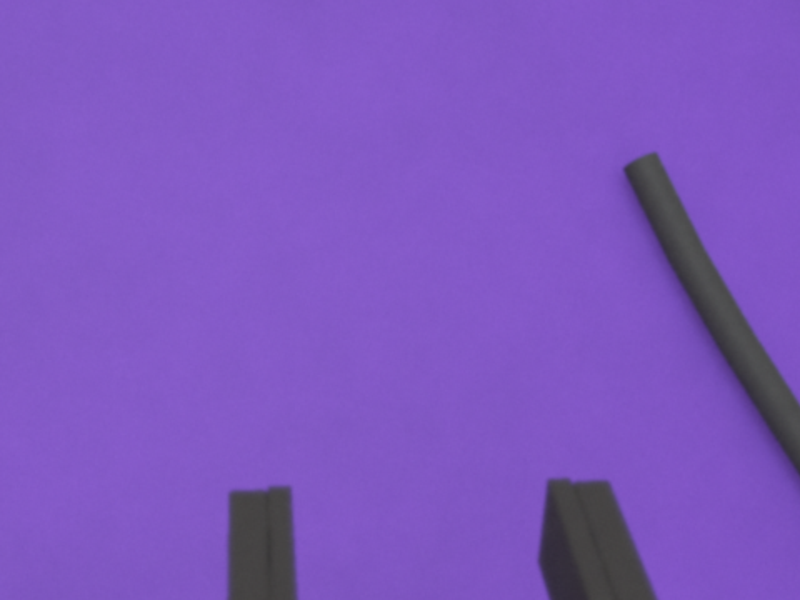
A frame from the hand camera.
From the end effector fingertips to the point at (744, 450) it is 3.8 in.
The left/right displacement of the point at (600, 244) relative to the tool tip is 1.6 in to the right.
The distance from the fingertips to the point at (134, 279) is 3.5 in.
